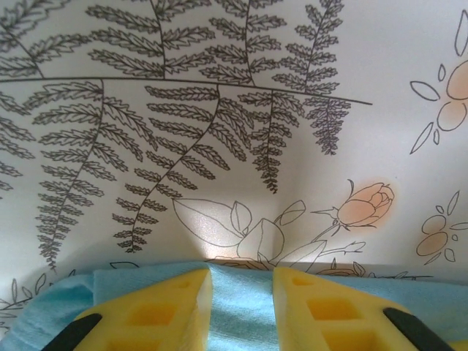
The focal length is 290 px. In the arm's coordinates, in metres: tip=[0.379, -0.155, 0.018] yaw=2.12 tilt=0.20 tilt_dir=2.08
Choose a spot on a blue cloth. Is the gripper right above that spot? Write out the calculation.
Blue cloth: pixel (243, 325)
Going straight down, the gripper lands at: (241, 280)
Error right in the image: about 0.000 m
Error up in the image: about -0.019 m
Image right, in the arm's axes = (cos(yaw), sin(yaw)) = (cos(2.12), sin(2.12)) = (-0.522, 0.853)
Image up, in the arm's axes = (-sin(yaw), cos(yaw)) = (-0.853, -0.522)
Move = error right * image right + error up * image up = 0.000 * (-0.522, 0.853) + (-0.019) * (-0.853, -0.522) = (0.016, 0.010) m
Goal = tip + move = (0.379, -0.155) + (0.016, 0.010) = (0.395, -0.145) m
Distance to move = sqrt(0.016^2 + 0.010^2) = 0.019 m
Lined up (within 0.02 m)? 0.019 < 0.02, so yes
